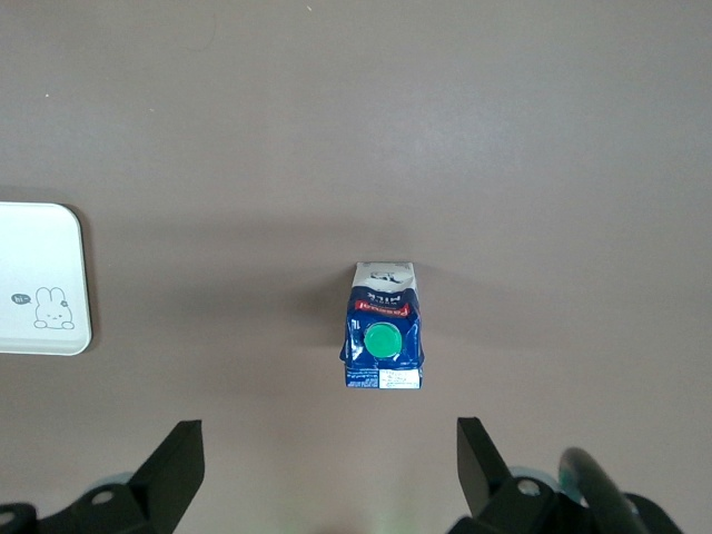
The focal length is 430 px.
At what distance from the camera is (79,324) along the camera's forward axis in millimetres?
617

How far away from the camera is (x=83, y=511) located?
99 mm

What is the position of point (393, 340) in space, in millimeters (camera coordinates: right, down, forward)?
(31, 65, 388)

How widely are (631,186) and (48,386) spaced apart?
87.6 centimetres

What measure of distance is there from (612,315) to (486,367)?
0.184 metres

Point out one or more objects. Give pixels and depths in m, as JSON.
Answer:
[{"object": "tray", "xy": [39, 278], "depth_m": 0.607}]

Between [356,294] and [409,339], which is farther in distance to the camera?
[356,294]

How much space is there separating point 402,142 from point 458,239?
146 millimetres

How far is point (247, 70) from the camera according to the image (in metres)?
0.538

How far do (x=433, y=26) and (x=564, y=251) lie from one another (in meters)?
0.332

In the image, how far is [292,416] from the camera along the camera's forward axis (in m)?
0.641

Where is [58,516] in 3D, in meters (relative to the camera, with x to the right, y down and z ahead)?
(-0.075, 0.062, 0.107)

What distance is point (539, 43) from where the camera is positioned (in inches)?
20.33

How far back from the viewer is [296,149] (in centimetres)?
55.7

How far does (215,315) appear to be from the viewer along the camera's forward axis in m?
0.612

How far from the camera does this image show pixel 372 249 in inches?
22.87

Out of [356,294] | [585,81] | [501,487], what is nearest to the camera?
[501,487]

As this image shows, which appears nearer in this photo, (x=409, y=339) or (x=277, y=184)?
(x=409, y=339)
